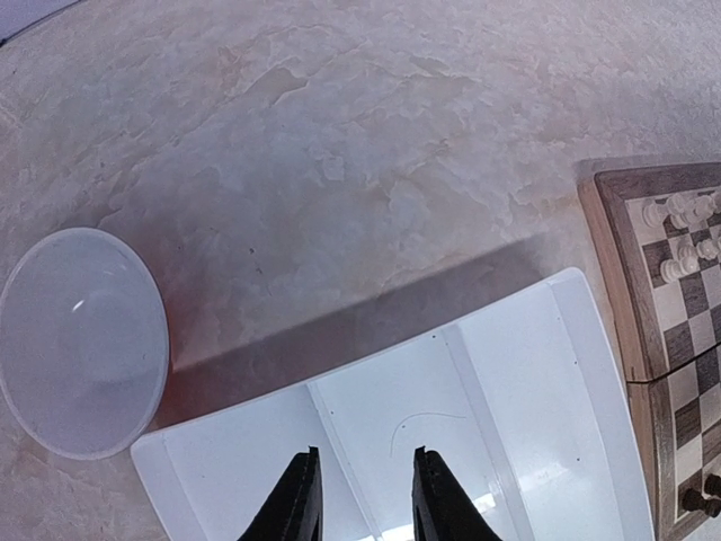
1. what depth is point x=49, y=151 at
Close to 23.3 centimeters.
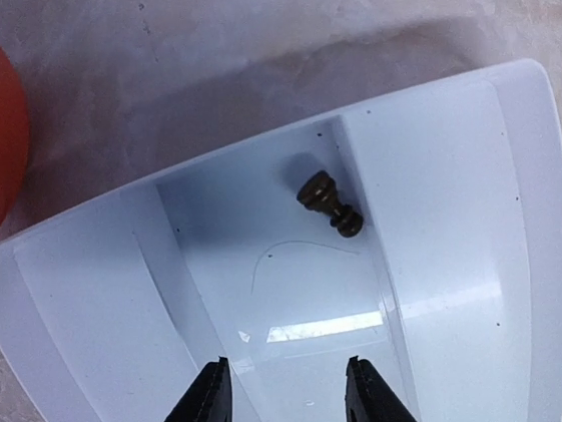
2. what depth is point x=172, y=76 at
Close to 13.9 centimeters.
